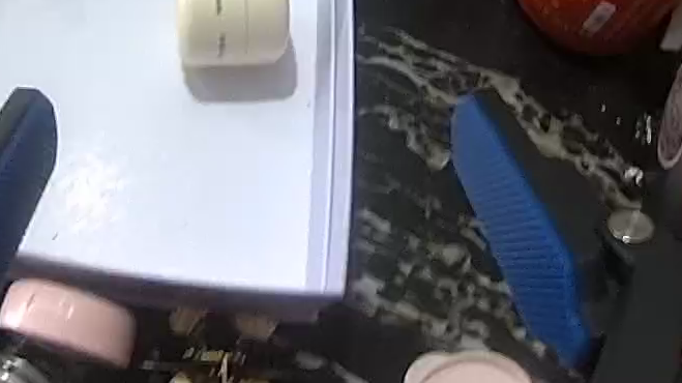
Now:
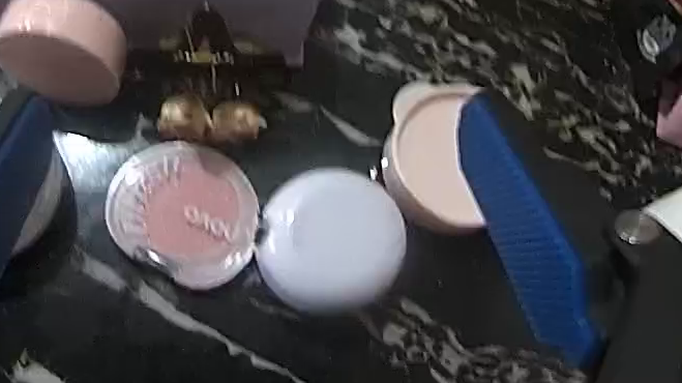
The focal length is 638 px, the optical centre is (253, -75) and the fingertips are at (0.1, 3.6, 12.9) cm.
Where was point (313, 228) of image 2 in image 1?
out of view
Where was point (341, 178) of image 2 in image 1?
out of view
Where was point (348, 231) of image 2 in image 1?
out of view
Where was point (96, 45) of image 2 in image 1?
[103, 344]
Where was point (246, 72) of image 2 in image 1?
[257, 360]
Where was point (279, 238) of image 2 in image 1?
out of view
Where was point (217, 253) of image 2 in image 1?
out of view
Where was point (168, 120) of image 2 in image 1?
out of view
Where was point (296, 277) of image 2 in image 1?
out of view
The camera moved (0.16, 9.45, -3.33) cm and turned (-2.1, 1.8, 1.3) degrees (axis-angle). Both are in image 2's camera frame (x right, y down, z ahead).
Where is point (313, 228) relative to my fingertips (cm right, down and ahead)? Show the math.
Match in image 1: out of view, so can't triangulate
Estimated depth ≈ 18.6 cm
Right of the camera ≈ 1.9 cm
Down from the camera ≈ 9.6 cm
Offset = (right, down, depth) - fingertips = (1.9, 9.6, 18.6) - (0.1, 3.6, 12.9) = (1.8, 6.0, 5.7) cm
If I closed now, would that point be between the fingertips? no
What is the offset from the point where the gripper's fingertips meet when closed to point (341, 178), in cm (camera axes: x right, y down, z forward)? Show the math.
Match in image 1: out of view, so can't triangulate
Estimated depth ≈ 19.9 cm
Right of the camera ≈ 2.9 cm
Down from the camera ≈ 8.4 cm
Offset = (right, down, depth) - fingertips = (2.9, 8.4, 19.9) - (0.1, 3.6, 12.9) = (2.8, 4.8, 7.0) cm
If I closed now, would that point be between the fingertips? no
